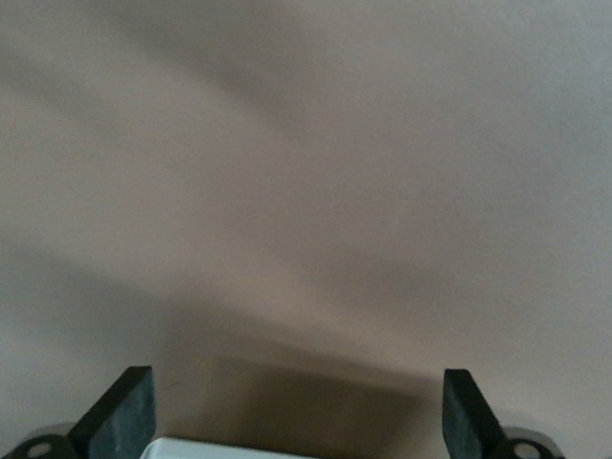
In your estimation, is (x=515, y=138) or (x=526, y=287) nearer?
(x=515, y=138)

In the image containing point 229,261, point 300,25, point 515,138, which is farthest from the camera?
point 229,261

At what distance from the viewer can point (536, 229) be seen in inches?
11.49

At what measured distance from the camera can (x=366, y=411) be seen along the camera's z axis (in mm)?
423

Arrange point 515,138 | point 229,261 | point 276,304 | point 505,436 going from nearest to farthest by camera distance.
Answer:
point 505,436
point 515,138
point 229,261
point 276,304

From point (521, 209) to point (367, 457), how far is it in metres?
0.303

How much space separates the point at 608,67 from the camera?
228mm

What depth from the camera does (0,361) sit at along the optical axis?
0.403 m

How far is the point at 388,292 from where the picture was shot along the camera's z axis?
1.091 ft

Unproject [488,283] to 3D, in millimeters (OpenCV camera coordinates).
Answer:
(122, 36, 322)

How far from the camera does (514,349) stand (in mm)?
363

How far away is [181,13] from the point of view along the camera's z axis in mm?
226

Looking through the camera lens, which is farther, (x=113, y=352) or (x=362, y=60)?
(x=113, y=352)

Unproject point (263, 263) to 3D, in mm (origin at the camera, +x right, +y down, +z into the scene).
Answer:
(-27, 22, 322)

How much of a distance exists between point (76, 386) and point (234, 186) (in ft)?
0.833

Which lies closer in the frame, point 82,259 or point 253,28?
point 253,28

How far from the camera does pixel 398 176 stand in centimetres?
27.4

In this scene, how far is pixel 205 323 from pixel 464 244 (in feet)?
0.625

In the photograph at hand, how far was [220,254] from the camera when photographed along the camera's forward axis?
1.047 ft

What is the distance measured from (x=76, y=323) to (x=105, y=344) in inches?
1.11

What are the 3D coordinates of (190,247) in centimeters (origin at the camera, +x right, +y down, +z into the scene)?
(-7.3, 1.1, 31.7)

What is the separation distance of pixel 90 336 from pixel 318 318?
0.174m

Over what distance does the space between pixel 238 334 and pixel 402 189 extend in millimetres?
170
